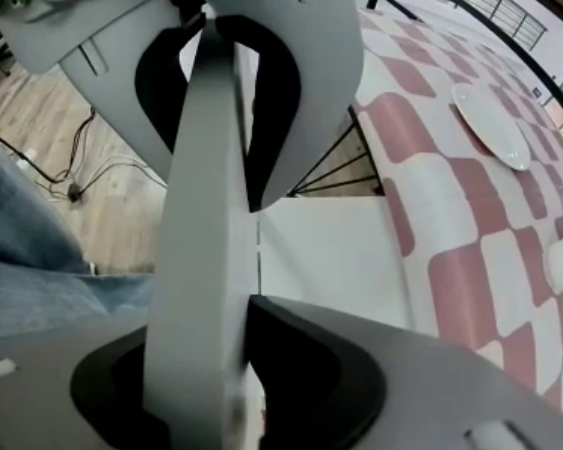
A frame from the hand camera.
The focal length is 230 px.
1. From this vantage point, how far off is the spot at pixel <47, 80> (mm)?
935 mm
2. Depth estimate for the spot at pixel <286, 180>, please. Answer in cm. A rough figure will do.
10 cm
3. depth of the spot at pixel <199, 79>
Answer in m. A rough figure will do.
0.08 m
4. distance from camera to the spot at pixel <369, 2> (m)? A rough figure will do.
0.81 m
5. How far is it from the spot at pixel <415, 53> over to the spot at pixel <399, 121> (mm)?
202 mm
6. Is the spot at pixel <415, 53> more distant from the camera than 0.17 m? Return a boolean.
True
